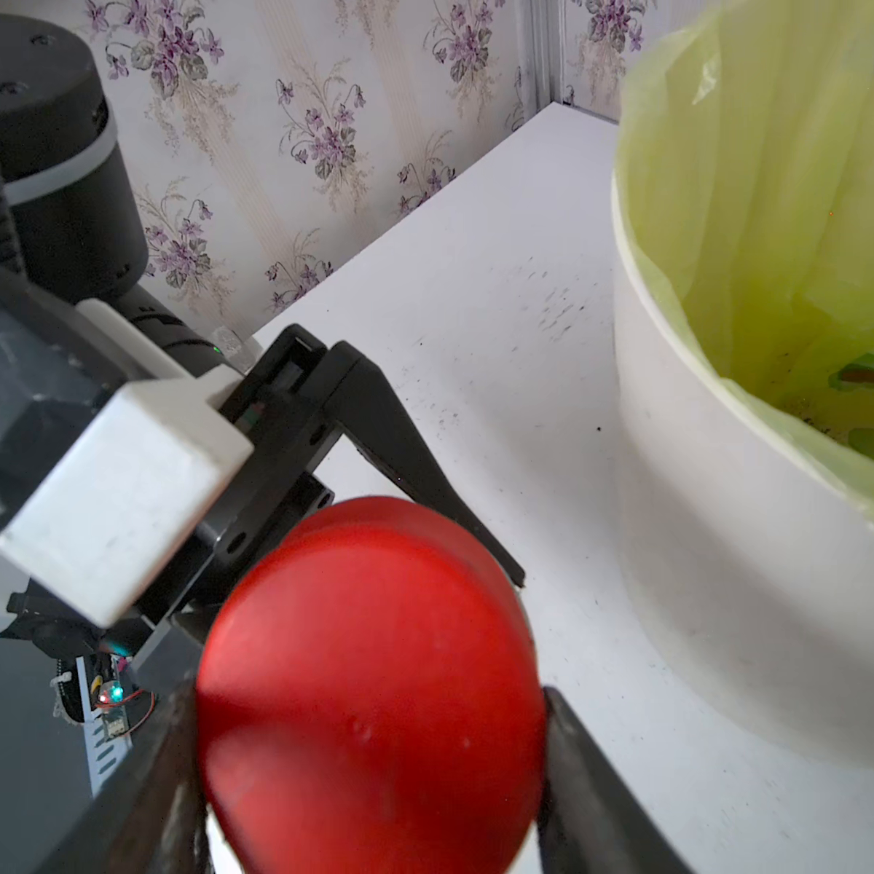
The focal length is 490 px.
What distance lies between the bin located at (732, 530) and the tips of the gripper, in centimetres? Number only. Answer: 11.5
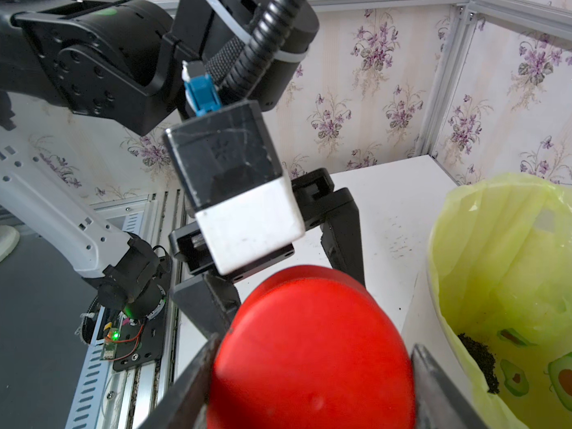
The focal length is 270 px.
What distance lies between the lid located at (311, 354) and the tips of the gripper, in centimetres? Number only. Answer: 1.7
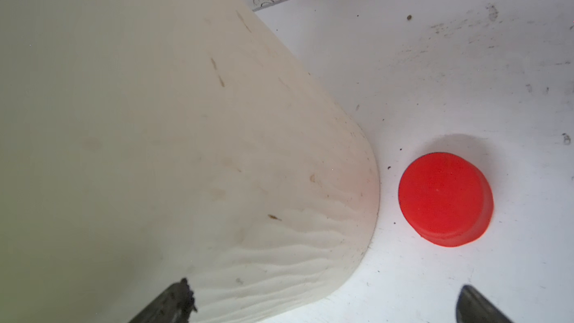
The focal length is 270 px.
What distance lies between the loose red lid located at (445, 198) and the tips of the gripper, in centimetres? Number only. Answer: 15.1
